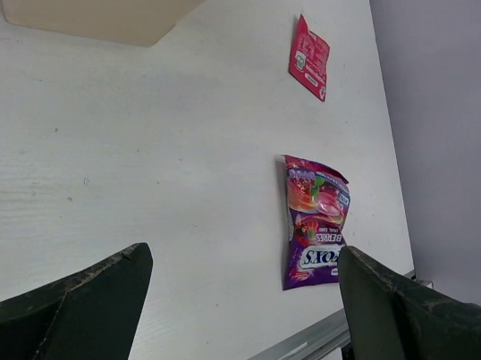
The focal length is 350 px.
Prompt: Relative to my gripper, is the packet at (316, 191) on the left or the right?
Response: right

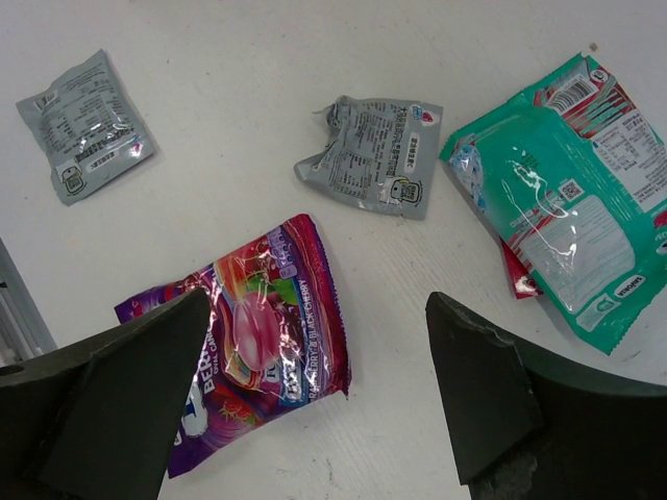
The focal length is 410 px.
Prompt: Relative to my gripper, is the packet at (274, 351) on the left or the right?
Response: left

